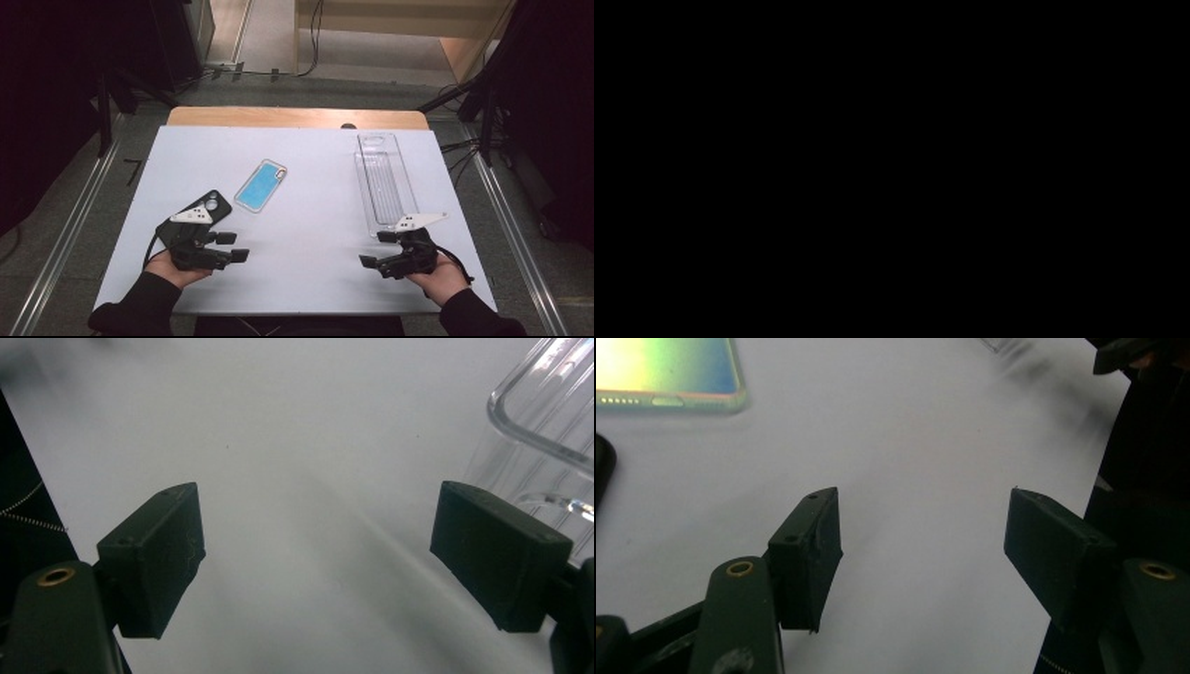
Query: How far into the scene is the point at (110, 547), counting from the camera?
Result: From the viewpoint of this photo, the point at (110, 547) is 0.068 m away.
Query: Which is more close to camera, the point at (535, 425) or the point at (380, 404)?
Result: Of the point at (380, 404) and the point at (535, 425), the one nearer the lens is the point at (535, 425).
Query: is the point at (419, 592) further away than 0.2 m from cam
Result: no
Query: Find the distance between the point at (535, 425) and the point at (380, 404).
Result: The Euclidean distance from the point at (535, 425) to the point at (380, 404) measures 0.076 m.
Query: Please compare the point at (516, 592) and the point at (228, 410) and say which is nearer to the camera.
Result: The point at (516, 592) and the point at (228, 410) differ in depth, and the closer of them is the point at (516, 592).
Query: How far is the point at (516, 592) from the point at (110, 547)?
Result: Straight-line distance, the point at (516, 592) to the point at (110, 547): 0.093 m.
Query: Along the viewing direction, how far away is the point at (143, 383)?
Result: The point at (143, 383) appears at a camera distance of 0.242 m.
